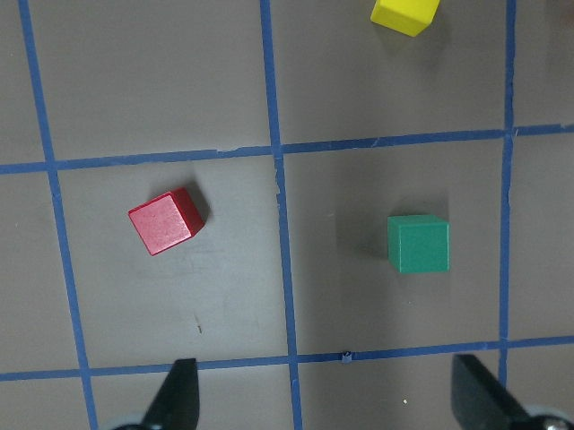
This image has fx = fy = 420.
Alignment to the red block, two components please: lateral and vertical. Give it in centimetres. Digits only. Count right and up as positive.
[-13.1, 2.7]
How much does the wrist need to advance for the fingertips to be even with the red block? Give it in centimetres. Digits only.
24.3
